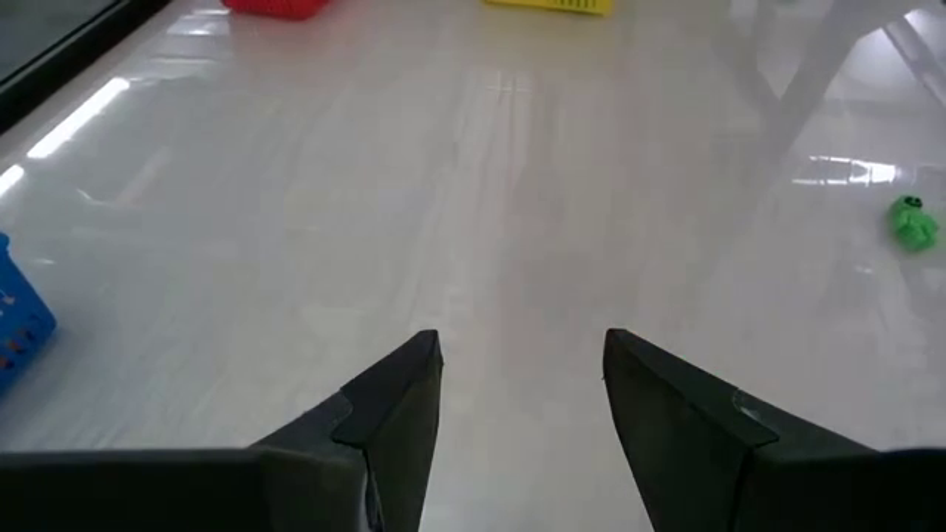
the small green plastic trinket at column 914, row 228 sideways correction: 0.23 m right
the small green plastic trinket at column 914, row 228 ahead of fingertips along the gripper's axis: 0.15 m
